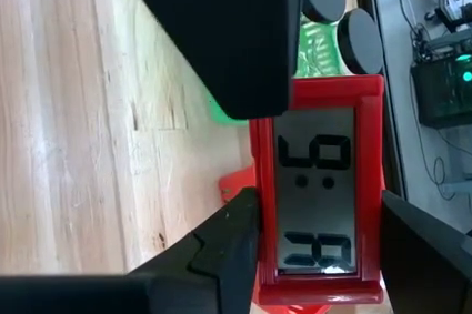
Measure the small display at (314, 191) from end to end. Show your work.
Actual size ≈ 4.4 cm
Endpoints: (313, 110), (317, 273)
Apparent size = sqrt((317 - 313)^2 + (273 - 110)^2) = 163 px
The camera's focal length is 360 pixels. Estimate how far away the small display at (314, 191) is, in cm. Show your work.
Depth = focal length * actual size / apparent size = 360 * 4.4 / 163 = 9.7 cm
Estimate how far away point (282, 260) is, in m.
0.099
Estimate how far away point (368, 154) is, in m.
0.091
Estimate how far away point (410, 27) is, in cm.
287.0
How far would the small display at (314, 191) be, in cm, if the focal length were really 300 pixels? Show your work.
Depth = focal length * actual size / apparent size = 300 * 4.4 / 163 = 8.1 cm
